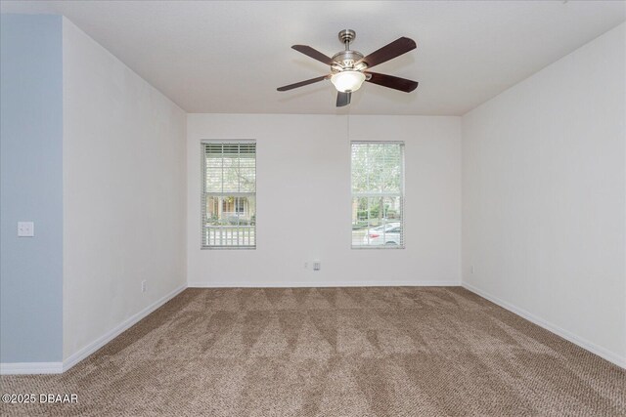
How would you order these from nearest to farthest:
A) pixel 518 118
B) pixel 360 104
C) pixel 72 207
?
pixel 72 207, pixel 518 118, pixel 360 104

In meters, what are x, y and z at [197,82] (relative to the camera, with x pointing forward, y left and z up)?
(3.34, 1.31, 1.43)

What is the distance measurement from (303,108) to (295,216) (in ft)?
5.18

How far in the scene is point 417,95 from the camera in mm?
3723

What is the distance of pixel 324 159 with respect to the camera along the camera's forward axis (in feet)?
14.9

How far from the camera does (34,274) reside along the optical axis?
2.14m

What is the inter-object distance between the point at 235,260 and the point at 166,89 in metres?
2.47

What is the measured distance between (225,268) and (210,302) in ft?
2.52

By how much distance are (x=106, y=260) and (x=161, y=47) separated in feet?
6.43

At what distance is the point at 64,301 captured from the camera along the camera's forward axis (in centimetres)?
216

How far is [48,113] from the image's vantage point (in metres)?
2.15

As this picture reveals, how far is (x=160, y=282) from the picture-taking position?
3652 millimetres

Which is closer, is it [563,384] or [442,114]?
[563,384]

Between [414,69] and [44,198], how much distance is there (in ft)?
11.1

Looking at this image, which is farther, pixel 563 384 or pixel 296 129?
pixel 296 129

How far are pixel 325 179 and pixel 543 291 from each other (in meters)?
2.94

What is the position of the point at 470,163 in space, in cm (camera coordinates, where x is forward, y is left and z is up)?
(434, -232, 66)

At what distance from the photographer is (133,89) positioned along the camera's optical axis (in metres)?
3.10

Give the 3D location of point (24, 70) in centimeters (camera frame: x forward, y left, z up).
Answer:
(214, 209, 100)

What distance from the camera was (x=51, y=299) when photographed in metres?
2.14

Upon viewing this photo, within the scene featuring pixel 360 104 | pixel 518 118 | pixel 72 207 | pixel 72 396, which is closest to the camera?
pixel 72 396

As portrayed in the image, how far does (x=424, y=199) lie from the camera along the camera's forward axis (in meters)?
4.59
